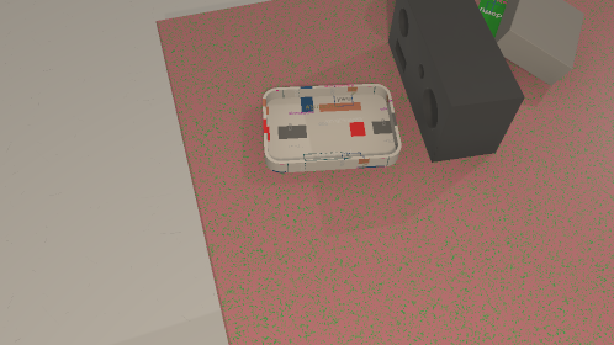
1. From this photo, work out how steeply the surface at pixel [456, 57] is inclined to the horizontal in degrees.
Approx. 0 degrees
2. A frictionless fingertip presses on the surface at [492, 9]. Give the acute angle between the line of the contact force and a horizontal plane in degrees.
Approx. 90 degrees
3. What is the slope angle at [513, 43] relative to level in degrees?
Approx. 90 degrees
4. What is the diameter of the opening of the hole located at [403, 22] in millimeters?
Approx. 32mm
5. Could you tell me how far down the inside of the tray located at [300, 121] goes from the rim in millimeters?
Approx. 14mm
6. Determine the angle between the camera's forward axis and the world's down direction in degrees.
Approx. 31 degrees
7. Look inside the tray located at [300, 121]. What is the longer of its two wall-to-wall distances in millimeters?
Approx. 129mm
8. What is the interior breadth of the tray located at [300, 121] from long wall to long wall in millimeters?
Approx. 89mm
